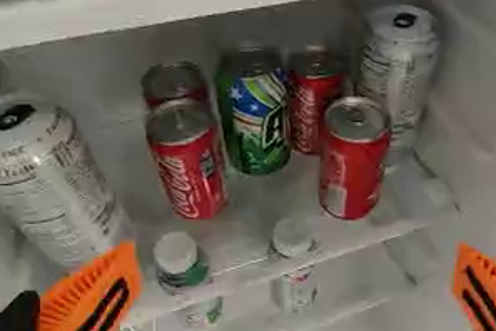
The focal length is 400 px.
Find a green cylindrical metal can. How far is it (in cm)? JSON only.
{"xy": [254, 112], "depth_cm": 33.9}
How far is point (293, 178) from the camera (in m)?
0.414
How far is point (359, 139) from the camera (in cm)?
30.5
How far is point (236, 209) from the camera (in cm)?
40.4
